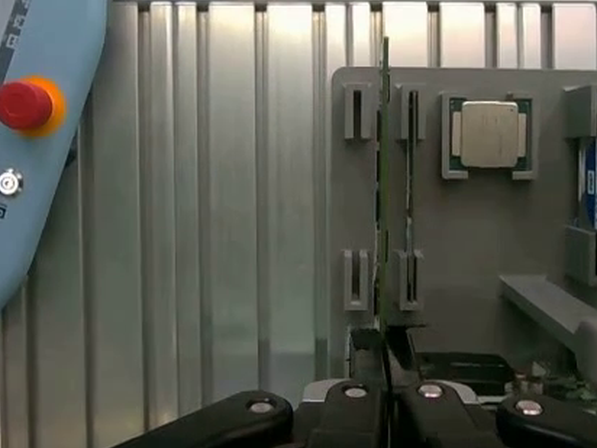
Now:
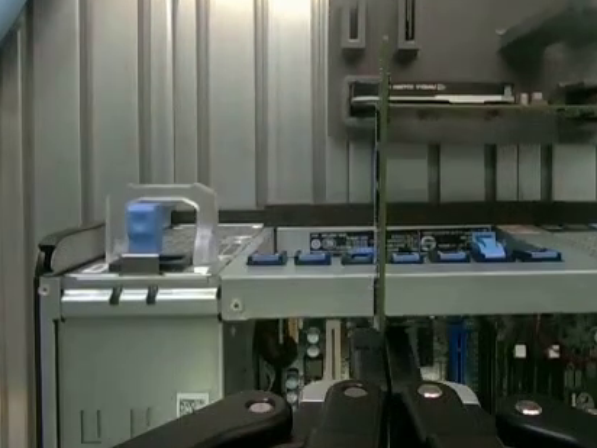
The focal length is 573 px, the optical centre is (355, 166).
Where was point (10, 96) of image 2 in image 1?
[15, 339]
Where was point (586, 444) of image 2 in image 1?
on the gripper
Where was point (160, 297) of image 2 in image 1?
out of view
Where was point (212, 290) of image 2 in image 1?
out of view
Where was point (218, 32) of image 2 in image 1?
[220, 276]
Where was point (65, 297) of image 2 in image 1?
out of view
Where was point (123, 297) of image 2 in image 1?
out of view
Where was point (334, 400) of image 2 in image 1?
on the gripper
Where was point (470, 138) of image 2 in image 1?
hidden
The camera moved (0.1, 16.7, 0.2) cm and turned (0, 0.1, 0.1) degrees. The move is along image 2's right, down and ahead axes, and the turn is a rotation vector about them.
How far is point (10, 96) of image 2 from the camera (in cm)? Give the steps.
Match in image 1: (15, 339)
Lens distortion: small
Corrected for the turn = (15, 339) rotated by (0, -0.1, -0.1) degrees = (14, 340)
Disparity in y = 340 - 96 = 244 px
Pixels from centre = 340 - 166 = 174 px
Depth = (focal length * move down - pixels from centre * move ahead) / disparity = (573 * 16.7 - 174 * 0.2) / 244 = (9569.1 - 34.8) / 244 = 9534.3 / 244 = 39.1 cm
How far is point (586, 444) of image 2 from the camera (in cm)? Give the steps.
Match in image 1: it moves with the camera, so can't triangulate
Estimated depth ≈ 8.8 cm
